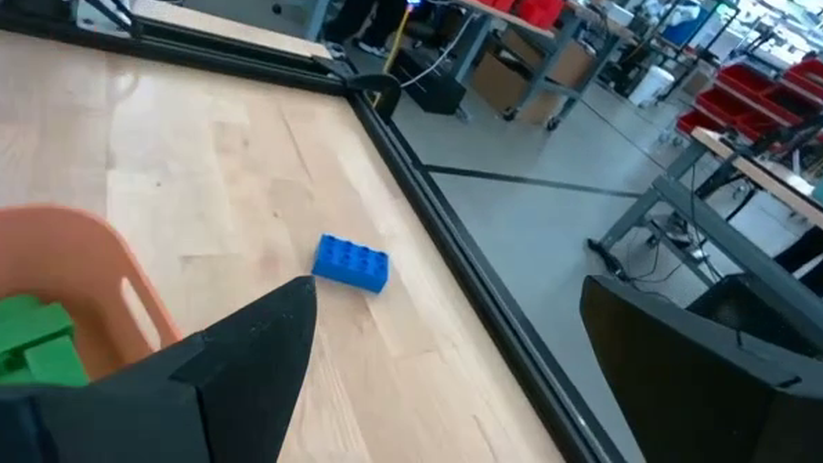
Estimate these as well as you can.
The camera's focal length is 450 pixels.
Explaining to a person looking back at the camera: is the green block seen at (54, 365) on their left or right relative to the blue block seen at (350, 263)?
right
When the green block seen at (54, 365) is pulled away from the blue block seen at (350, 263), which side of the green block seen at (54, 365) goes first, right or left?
left
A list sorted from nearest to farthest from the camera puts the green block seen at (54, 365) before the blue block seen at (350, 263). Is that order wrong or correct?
correct
